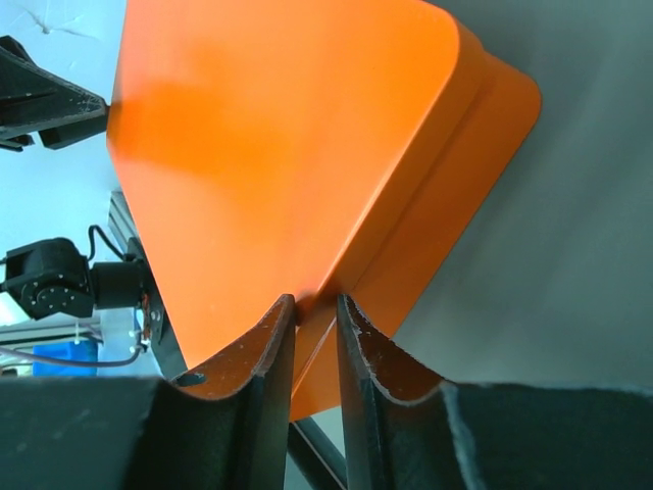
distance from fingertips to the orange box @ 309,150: 5.9 cm.
